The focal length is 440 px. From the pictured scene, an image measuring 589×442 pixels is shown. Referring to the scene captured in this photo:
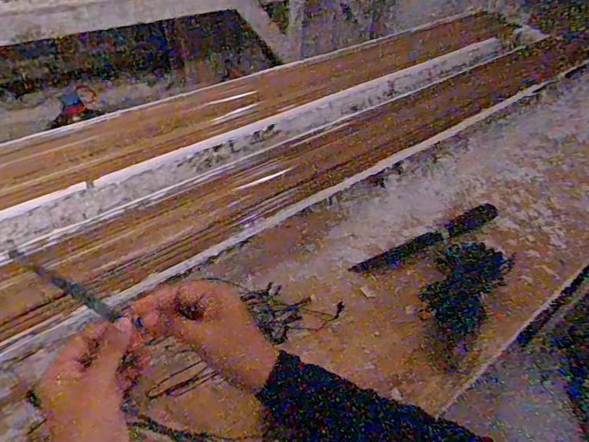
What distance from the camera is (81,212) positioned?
1.941ft

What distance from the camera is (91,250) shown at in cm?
51.3

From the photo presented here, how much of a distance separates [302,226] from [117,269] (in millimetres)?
250

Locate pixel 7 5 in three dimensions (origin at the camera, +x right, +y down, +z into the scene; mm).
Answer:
(-774, -581, 1211)

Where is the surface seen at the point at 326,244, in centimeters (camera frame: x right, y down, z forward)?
(4.6, 3.3, 60.9)

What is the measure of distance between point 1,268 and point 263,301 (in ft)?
0.925

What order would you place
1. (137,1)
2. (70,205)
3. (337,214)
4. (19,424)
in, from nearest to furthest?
1. (19,424)
2. (70,205)
3. (337,214)
4. (137,1)

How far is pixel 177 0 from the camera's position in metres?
1.432

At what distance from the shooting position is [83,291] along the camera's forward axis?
478 mm

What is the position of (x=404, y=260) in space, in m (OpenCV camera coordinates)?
(0.151, 0.054, 0.592)

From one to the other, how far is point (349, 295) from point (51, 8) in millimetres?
1261

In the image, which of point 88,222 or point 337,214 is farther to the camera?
point 337,214

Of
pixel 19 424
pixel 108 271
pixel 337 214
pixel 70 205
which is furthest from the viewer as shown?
pixel 337 214

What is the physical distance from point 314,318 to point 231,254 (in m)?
0.141

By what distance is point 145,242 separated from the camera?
53.7 cm

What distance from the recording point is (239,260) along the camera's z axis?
573 mm

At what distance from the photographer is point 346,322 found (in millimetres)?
517

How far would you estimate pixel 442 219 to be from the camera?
0.643 metres

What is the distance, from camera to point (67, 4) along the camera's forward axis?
1.285 meters

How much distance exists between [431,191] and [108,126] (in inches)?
22.20

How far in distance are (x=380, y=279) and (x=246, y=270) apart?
0.578 feet

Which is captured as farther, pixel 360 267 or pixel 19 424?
pixel 360 267

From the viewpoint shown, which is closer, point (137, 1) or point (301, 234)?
point (301, 234)
